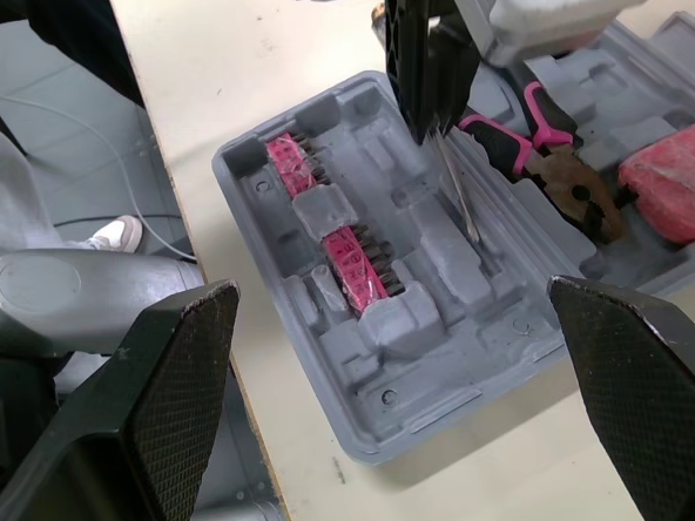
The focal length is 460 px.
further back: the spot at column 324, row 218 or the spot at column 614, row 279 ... The spot at column 324, row 218
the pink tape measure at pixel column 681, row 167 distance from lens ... 21 cm
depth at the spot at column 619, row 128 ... 24 cm
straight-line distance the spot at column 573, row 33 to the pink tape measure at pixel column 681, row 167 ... 15 cm
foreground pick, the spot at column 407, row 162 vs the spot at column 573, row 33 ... The spot at column 573, row 33
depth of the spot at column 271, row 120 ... 28 cm
